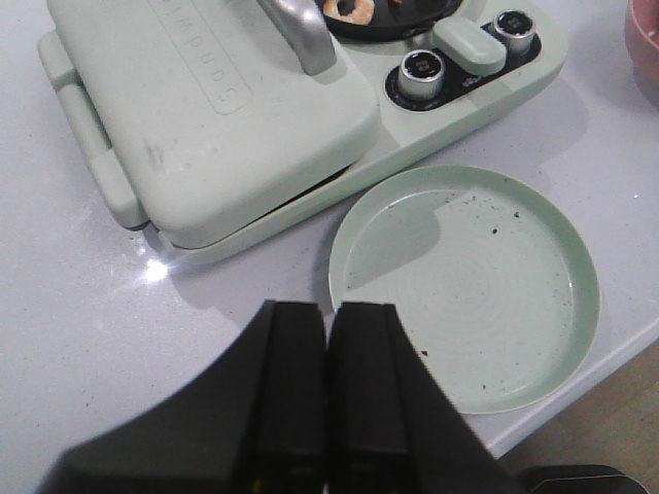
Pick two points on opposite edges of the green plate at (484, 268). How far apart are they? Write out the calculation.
True span ~ 18.3 cm
Opposite edges: (368, 194), (578, 366)
Span in pixels = sqrt((578 - 368)**2 + (366 - 194)**2) = 271 px
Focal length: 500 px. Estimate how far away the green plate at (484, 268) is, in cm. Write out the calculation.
Distance = focal length * true span / span in pixels = 500 * 18.3 / 271 = 33.8 cm
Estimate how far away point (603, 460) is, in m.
1.001
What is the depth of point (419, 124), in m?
0.369
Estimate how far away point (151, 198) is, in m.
0.307
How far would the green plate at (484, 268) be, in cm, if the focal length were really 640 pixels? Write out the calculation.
Distance = focal length * true span / span in pixels = 640 * 18.3 / 271 = 43.2 cm
